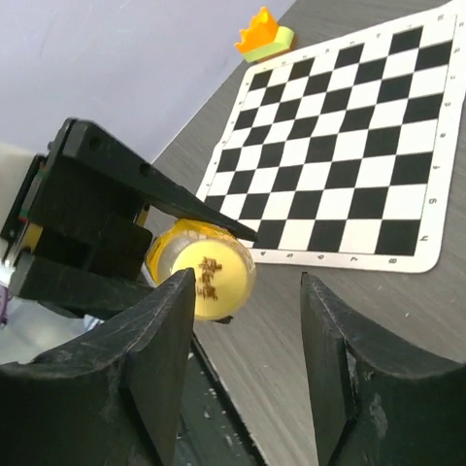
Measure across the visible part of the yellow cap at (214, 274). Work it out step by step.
Physical span ≈ 3.1 cm
Endpoints: (198, 241), (233, 312)
Apparent span = √((233 - 198)² + (312 - 241)²) = 79 px
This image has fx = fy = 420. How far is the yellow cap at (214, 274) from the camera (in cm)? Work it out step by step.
Depth = focal length × physical span / apparent span = 420 × 3.1 / 79 = 16.5 cm
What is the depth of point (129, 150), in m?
0.23
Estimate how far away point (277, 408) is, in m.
0.37
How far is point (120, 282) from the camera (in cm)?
23.5
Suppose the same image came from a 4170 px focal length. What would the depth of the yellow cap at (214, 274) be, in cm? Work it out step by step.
Depth = focal length × physical span / apparent span = 4170 × 3.1 / 79 = 163.6 cm
